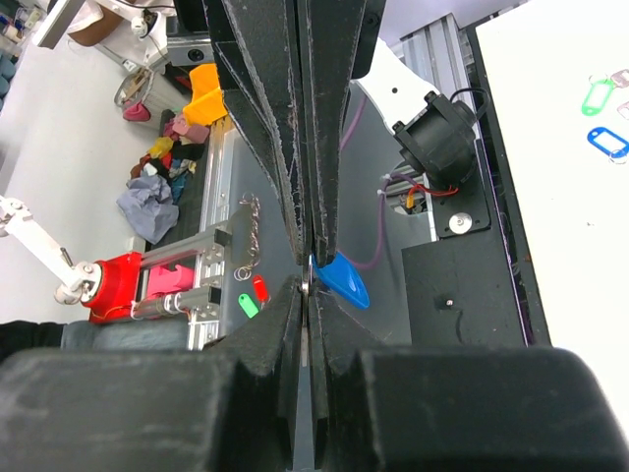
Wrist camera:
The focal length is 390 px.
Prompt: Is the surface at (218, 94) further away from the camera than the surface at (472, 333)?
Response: yes

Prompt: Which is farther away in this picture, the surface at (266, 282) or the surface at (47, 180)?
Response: surface at (47, 180)

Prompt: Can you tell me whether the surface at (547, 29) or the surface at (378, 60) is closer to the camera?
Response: surface at (378, 60)

